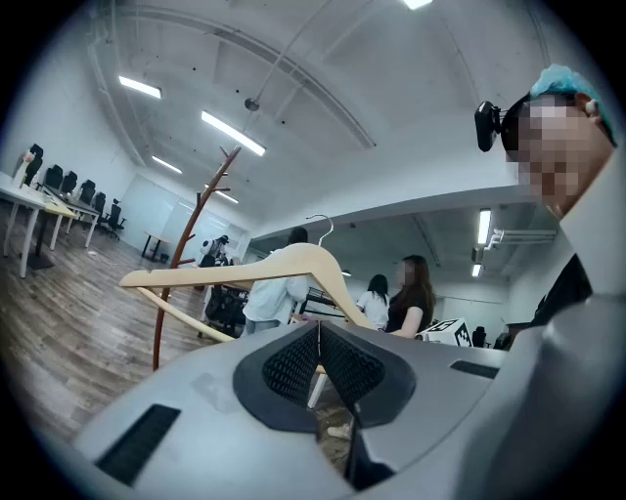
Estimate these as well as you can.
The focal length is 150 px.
If I'm looking through this camera, how far away is the surface at x=406, y=203 (m)? 1.28
Distance of the coat rack at pixel x=178, y=262 from the lens (m)? 0.54
Straight-line distance, the surface at x=247, y=185 to the surface at x=289, y=207 (m)? 2.31
distance from camera to the surface at x=303, y=145 (m)? 2.61
Straight-line distance, the coat rack at pixel x=178, y=262 to the surface at x=438, y=270 (m)? 7.81
In this picture, how far from the camera is the surface at x=438, y=270 (m)? 5.36
Tell me how far into the scene the surface at x=289, y=207 sits, measured from the camera. Measure in m. 3.76
